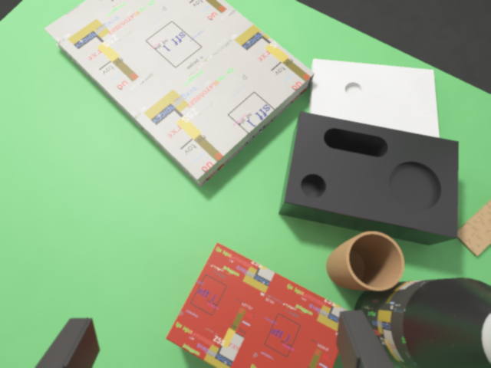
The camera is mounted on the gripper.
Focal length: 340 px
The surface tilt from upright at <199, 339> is 90 degrees.
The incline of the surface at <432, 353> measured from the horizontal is 62 degrees.
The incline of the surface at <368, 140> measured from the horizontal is 90 degrees.
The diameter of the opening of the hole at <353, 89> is 0.6 inches.
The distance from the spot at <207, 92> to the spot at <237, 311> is 7.0 inches.
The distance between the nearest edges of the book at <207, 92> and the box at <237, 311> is 2.1 inches.
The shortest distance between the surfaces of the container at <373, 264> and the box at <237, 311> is 0.6 inches.
